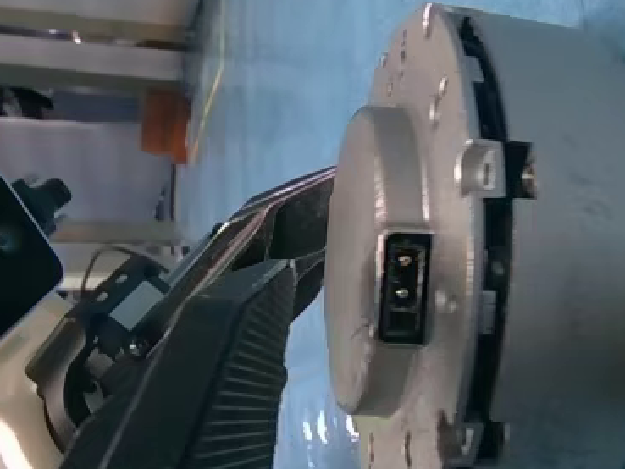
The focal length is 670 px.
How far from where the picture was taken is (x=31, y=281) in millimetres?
201

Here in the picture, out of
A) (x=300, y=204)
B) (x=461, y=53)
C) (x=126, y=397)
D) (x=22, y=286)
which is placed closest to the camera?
(x=126, y=397)

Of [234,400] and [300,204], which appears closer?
[234,400]

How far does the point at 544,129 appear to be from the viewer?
0.09m

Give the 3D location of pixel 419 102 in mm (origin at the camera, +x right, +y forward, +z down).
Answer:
(17, 104, -21)

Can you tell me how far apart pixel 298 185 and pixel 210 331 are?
0.07 metres

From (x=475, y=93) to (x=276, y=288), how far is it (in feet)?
0.13

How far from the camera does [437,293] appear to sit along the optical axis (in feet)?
0.30

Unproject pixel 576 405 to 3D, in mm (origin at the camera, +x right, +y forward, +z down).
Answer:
(37, 90, 24)

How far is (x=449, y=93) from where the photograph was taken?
0.09 metres

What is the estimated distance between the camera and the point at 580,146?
8.9cm

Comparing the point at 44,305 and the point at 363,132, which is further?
the point at 44,305

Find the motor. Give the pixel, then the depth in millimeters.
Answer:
(537,290), 86 millimeters

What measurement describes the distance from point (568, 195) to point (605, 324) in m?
0.02

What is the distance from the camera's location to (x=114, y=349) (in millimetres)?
189

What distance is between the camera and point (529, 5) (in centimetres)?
15.4

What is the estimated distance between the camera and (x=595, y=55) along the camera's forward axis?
0.328 feet
